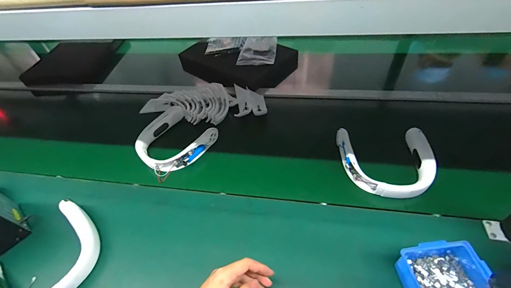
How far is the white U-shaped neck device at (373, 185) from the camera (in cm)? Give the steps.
Endpoints: (342, 162), (436, 163)
Real size ≈ 23.8 cm
Apparent size = √((436 − 342)² + (163 − 162)²) = 94 px
Focal length ≈ 250 px
Depth = focal length × real size ÷ apparent size = 250 × 23.8 ÷ 94 = 63.3 cm
